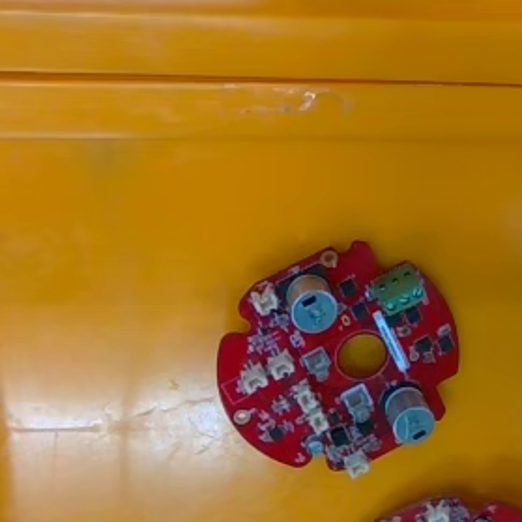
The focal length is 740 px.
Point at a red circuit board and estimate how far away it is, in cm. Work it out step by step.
Pixel: (281, 391)
Endpoints: (237, 430), (435, 288)
Size in pixels = √((435 − 237)² + (430 − 288)²) = 244 px
True size ≈ 9.1 cm
Depth = focal length × true size / size in pixels = 740 × 9.1 / 244 = 27.6 cm
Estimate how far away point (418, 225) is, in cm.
26.8
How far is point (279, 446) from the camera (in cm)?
28.2
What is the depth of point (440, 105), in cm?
18.6
